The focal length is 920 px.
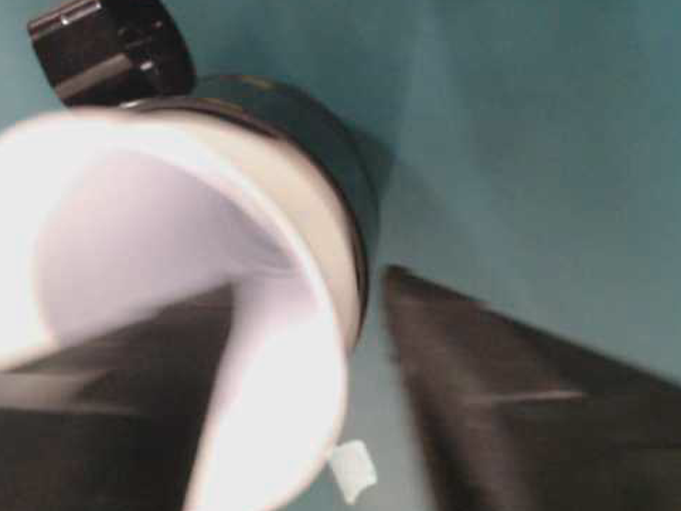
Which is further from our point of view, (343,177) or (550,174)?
(550,174)

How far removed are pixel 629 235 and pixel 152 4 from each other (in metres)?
0.133

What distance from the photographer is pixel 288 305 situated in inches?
8.73

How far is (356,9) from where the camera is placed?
9.08 inches

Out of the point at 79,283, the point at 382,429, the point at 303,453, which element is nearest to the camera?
the point at 303,453

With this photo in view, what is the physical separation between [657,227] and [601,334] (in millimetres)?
33

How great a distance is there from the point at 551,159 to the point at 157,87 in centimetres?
10.4

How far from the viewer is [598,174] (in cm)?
23.7

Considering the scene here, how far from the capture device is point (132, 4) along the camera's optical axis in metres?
0.193

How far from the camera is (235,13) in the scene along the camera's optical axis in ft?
0.767

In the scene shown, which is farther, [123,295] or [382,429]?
[382,429]

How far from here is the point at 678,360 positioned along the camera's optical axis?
25.0cm

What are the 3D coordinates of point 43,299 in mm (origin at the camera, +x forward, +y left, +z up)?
(191, 62, -9)

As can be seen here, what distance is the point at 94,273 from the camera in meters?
0.202

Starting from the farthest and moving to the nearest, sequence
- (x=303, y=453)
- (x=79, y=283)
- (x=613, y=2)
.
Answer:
(x=613, y=2) > (x=79, y=283) > (x=303, y=453)

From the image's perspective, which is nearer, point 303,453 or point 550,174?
point 303,453

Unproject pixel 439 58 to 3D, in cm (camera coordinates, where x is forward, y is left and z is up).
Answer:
(23.2, -2.5, 4.9)

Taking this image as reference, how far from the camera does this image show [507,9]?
0.745 feet

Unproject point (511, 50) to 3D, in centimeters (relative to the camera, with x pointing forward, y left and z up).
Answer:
(23.0, -4.3, 5.1)

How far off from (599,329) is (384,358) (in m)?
0.059

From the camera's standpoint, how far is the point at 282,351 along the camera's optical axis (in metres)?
0.208

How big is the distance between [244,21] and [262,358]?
0.285 feet

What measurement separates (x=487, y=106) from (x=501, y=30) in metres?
0.019
